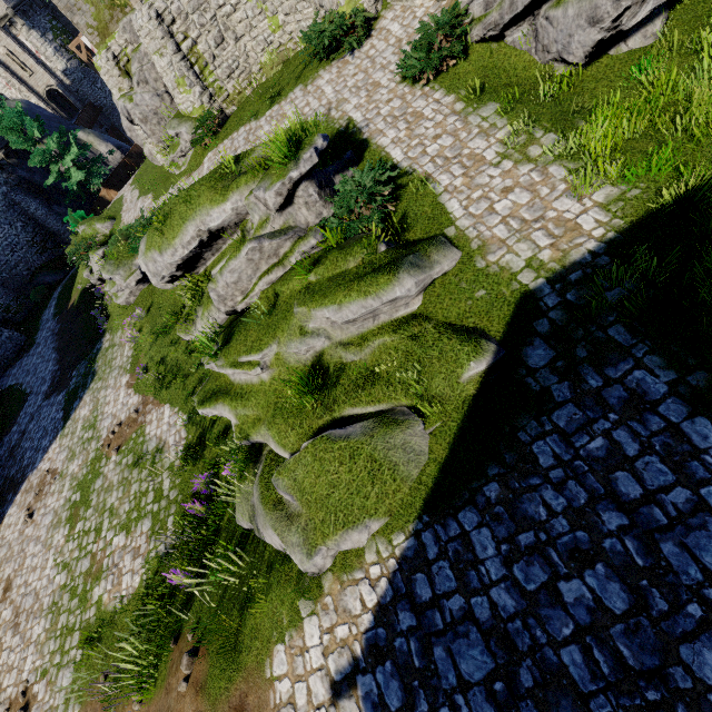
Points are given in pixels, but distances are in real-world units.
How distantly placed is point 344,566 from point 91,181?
3559 centimetres

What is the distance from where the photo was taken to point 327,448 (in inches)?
222

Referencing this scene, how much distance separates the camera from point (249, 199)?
940cm

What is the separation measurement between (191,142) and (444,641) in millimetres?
20376

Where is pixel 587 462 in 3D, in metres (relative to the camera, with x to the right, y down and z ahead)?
(2.86, 1.31, 4.39)

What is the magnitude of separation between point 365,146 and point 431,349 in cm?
682

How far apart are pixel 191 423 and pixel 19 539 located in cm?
926

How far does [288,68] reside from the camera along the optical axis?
15203 millimetres

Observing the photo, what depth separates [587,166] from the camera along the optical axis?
580cm

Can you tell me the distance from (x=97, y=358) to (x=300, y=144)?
16.5 m

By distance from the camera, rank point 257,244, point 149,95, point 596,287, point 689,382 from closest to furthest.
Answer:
point 689,382 < point 596,287 < point 257,244 < point 149,95

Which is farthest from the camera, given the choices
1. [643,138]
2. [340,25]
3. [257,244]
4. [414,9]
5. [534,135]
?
[340,25]

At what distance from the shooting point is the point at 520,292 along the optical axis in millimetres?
5879

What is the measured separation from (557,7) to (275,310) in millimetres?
8366

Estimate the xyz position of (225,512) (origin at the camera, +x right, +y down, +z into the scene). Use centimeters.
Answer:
(-340, 406, 925)

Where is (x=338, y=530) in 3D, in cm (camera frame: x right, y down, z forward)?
(-26, 258, 528)

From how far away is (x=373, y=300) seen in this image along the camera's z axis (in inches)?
243

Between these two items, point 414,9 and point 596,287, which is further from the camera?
point 414,9

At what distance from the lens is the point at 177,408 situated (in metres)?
12.7

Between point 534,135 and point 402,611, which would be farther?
point 534,135

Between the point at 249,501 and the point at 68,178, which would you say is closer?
the point at 249,501

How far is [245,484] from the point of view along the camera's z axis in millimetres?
7215

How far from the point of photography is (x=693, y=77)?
5.97 meters
